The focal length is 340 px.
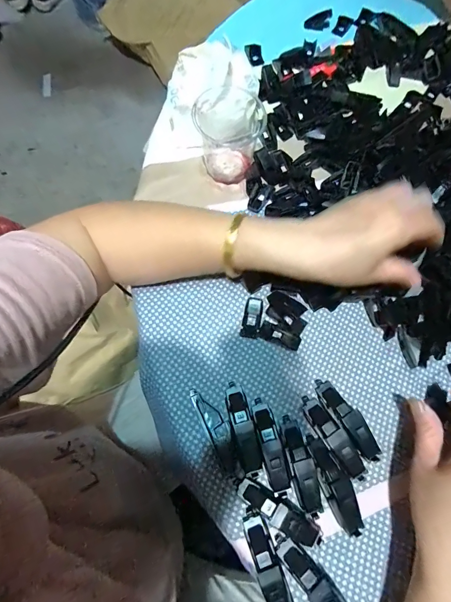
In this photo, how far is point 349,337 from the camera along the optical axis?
0.329m

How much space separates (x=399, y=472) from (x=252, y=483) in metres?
0.130

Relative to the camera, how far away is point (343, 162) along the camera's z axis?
39.7 cm

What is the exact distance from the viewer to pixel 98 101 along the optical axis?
167.8 cm

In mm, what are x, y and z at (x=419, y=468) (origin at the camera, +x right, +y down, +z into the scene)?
(144, 124, 232)

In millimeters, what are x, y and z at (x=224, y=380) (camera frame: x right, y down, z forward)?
(0, 76, 317)

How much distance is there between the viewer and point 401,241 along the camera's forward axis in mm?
254

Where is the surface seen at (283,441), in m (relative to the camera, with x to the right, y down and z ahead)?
(0.052, 0.125, 0.289)

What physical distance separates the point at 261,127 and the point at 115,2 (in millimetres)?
1794

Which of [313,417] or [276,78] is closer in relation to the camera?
[313,417]

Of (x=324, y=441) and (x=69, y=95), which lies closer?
(x=324, y=441)

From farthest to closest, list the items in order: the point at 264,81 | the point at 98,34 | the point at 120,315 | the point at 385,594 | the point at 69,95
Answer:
1. the point at 98,34
2. the point at 69,95
3. the point at 120,315
4. the point at 264,81
5. the point at 385,594

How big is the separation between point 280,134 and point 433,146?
0.179 metres

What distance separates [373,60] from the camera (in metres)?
0.475

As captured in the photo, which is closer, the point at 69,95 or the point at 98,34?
the point at 69,95

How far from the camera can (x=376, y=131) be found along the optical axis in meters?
0.409

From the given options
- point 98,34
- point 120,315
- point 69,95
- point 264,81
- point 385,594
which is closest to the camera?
point 385,594

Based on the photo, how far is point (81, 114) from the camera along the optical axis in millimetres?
1699

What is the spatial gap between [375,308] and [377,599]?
24.6 cm

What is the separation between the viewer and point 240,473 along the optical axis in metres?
0.281

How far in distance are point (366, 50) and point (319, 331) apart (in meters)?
0.404

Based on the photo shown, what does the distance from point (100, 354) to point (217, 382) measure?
0.690 meters

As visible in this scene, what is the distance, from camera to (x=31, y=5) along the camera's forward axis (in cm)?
208.0
